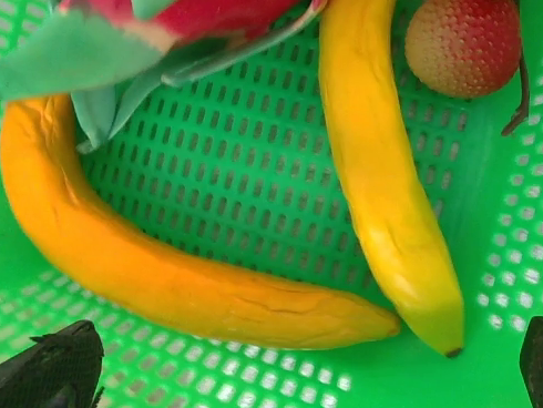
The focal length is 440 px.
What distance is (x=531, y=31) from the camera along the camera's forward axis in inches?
6.17

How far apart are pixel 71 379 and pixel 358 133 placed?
0.354 ft

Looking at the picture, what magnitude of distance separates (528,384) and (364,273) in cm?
8.8

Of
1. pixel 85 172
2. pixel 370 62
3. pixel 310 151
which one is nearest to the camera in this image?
pixel 370 62

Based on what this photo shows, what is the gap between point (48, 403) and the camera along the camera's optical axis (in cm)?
8.2

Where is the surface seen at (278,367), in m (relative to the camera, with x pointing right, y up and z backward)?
(0.003, -0.060, -0.163)

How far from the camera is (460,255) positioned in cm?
16.5

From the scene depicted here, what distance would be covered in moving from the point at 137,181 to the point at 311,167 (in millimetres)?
80

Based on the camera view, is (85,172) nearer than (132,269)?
No

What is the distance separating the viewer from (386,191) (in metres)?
0.145

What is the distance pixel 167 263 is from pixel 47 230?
0.051 metres

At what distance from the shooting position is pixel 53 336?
3.41 inches

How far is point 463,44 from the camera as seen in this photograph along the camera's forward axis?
0.135m

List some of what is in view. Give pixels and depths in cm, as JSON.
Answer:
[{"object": "basket", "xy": [276, 174], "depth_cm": 18.5}]

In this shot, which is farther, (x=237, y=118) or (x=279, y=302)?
(x=237, y=118)

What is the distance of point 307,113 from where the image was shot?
18.1 cm

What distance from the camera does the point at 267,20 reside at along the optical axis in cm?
15.2

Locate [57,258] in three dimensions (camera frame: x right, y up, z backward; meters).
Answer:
(-0.081, -0.021, -0.171)
